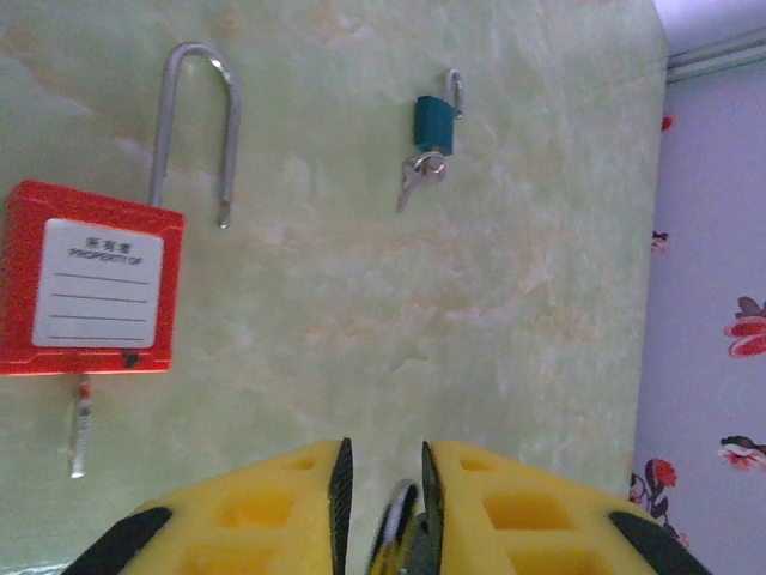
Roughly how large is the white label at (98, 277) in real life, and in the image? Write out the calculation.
True span ≈ 3.0 cm
Opposite edges: (92, 346), (104, 227)
Span in the image = √((104 − 92)² + (346 − 227)²) = 120 px
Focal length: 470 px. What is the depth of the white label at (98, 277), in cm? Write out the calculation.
Distance from the camera = focal length × true span / span in the image = 470 × 3.0 / 120 = 11.8 cm
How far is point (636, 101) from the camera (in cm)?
52.3
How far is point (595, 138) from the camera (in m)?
0.428
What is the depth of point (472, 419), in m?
0.282
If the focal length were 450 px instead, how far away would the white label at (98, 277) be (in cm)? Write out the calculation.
Distance from the camera = focal length × true span / span in the image = 450 × 3.0 / 120 = 11.2 cm
